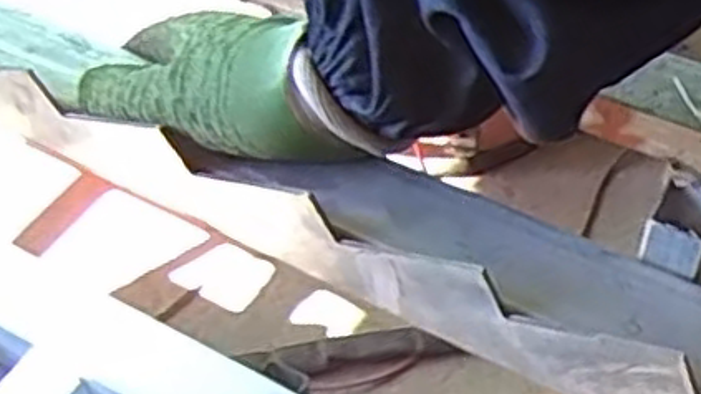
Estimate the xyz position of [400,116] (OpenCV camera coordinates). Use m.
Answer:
(0.021, -0.033, 0.425)

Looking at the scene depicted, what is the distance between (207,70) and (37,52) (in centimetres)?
13.8

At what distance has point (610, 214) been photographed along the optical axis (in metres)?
1.292

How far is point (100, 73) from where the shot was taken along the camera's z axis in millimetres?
499

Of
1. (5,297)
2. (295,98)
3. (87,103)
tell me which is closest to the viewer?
(5,297)

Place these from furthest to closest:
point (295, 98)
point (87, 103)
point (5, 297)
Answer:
1. point (87, 103)
2. point (295, 98)
3. point (5, 297)

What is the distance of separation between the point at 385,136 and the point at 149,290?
3.442ft

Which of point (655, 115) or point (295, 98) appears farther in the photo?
point (655, 115)

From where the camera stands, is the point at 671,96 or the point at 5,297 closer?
the point at 5,297

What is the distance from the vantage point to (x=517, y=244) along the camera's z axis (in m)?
0.431

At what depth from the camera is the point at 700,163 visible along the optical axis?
0.514 meters

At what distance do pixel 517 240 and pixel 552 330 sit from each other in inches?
1.97

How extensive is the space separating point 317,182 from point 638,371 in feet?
0.540

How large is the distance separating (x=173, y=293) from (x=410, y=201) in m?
1.040

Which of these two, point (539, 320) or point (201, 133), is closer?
point (539, 320)

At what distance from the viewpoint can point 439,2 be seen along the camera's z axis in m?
0.378

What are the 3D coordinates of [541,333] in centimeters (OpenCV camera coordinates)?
(7.5, 5.4, 40.1)

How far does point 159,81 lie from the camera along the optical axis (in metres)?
0.460

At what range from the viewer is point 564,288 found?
415 mm

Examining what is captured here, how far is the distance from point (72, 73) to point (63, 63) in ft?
0.033

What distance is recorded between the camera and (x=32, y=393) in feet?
1.221

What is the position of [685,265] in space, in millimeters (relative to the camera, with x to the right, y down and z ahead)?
(135, 28, 411)

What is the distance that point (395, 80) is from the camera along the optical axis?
0.412 metres
